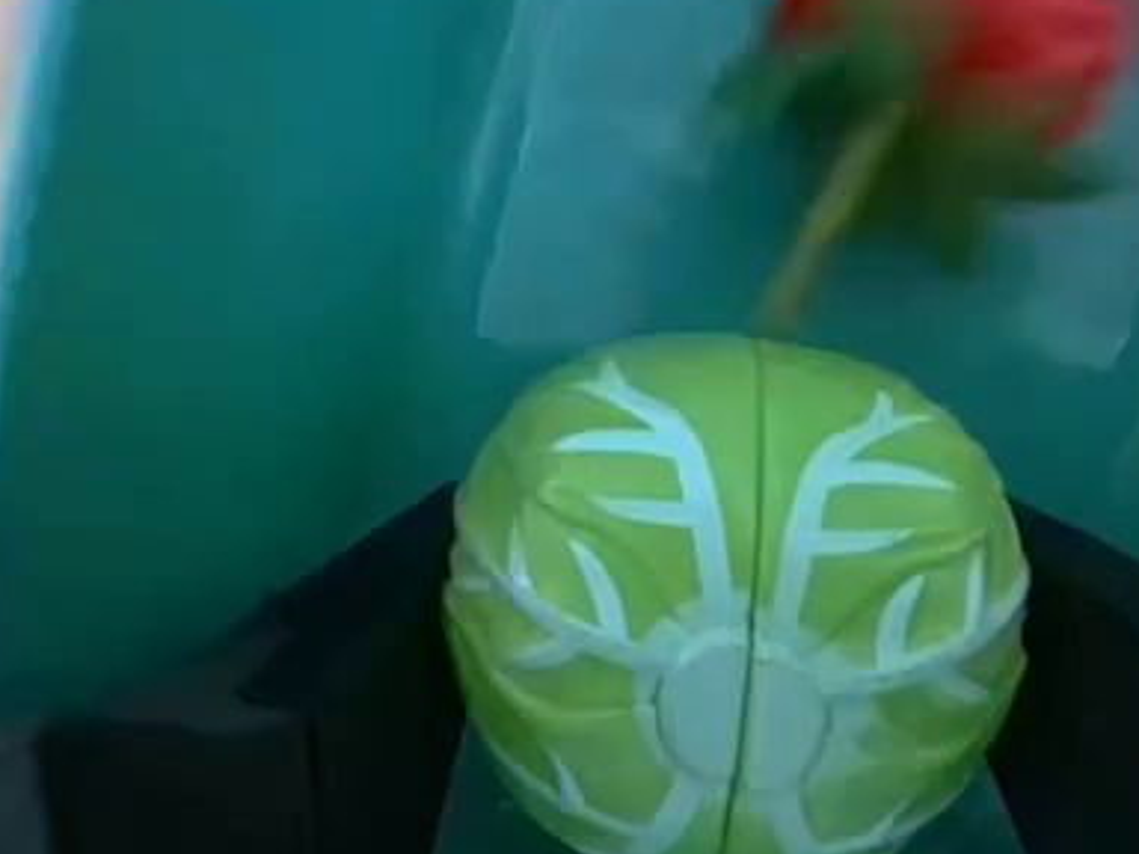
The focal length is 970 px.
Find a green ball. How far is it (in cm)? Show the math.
Position in the image: (734, 615)
Edges: (443, 607), (1024, 607)
Size in pixels = 1024 - 443 = 581 px
Physical size: about 4.7 cm
Depth = focal length * physical size / size in pixels = 970 * 4.7 / 581 = 7.8 cm
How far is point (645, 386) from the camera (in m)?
0.081
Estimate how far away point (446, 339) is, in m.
0.122
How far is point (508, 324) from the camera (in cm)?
12.1
